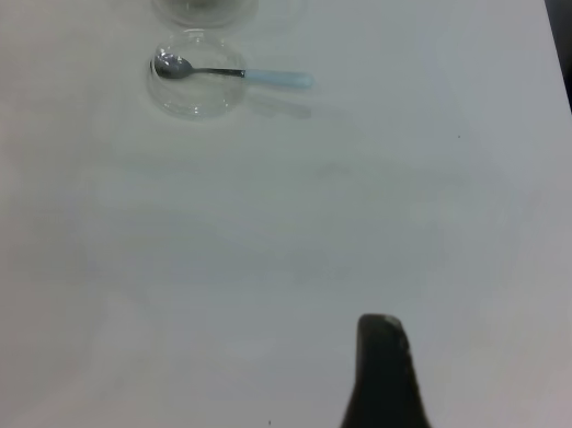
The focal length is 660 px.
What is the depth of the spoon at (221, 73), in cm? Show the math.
Real span ≈ 13.7 cm
Opposite edges: (152, 62), (308, 87)
Span in the image = sqrt((308 - 152)^2 + (87 - 62)^2) = 158 px
Distance = focal length * real span / span in the image = 660 * 13.7 / 158 = 57.2 cm
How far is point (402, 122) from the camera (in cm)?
56.7
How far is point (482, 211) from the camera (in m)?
0.525
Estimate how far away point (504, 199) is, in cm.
53.2
